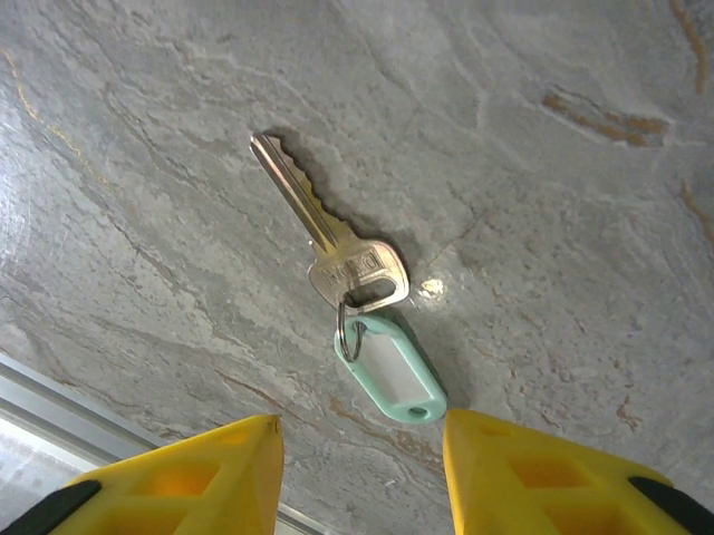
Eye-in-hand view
is the gripper more than 1.4 centimeters off target relative to the silver key at <329, 240>? Format: JSON
Answer:
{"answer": true}
Hey, how would you shift the silver key at <329, 240> so it ends up where the mint-green tag at <391, 368> is? Use the camera's left/right, up/down and forward/back. In cm, please. Use signs: + is right and up and forward. Format: JSON
Answer:
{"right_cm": 1.7, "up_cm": -3.6, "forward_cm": 2.2}
